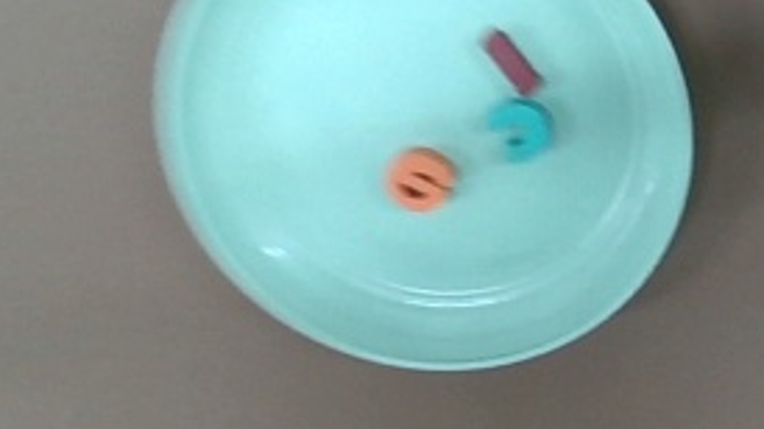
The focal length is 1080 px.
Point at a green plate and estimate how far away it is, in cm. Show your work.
Pixel: (324, 37)
Edges: (157, 121), (690, 121)
Size in pixels = 690 - 157 = 533 px
Actual size ≈ 19.7 cm
Distance = focal length * actual size / size in pixels = 1080 * 19.7 / 533 = 39.9 cm
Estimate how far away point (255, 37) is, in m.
0.40
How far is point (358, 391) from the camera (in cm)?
46.4
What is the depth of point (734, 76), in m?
0.40
